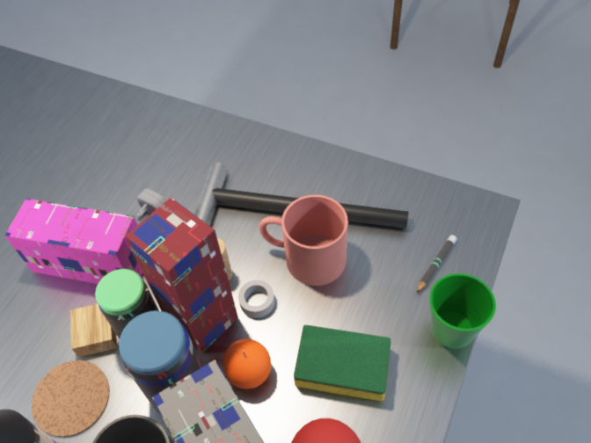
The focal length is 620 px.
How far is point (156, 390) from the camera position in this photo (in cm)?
68.1

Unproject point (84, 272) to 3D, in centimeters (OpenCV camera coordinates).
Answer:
(-29.2, 7.0, 85.4)

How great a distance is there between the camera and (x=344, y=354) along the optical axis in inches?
30.25

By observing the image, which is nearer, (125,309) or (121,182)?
(125,309)

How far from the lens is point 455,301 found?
0.81m

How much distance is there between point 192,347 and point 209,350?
0.12 metres

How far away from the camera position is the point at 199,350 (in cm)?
81.1

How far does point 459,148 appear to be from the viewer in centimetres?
204.6

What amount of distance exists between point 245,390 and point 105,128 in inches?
20.94

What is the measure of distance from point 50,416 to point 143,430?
0.13 metres

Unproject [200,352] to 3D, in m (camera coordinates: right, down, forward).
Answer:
(-0.125, 0.172, 0.811)

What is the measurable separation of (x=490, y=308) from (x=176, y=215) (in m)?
0.39

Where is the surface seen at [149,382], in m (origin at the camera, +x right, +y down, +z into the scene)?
(-0.157, 0.173, 0.662)

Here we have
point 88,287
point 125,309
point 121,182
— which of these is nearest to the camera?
point 125,309

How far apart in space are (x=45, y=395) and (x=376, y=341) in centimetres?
42.5

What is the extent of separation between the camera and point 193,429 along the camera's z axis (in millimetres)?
586

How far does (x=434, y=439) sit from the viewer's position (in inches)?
28.94

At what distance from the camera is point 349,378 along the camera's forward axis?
751mm

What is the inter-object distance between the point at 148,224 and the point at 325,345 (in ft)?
0.88

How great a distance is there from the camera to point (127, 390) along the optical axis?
785mm

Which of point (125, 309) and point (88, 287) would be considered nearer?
point (125, 309)

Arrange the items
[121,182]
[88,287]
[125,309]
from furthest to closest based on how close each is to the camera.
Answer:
1. [121,182]
2. [88,287]
3. [125,309]
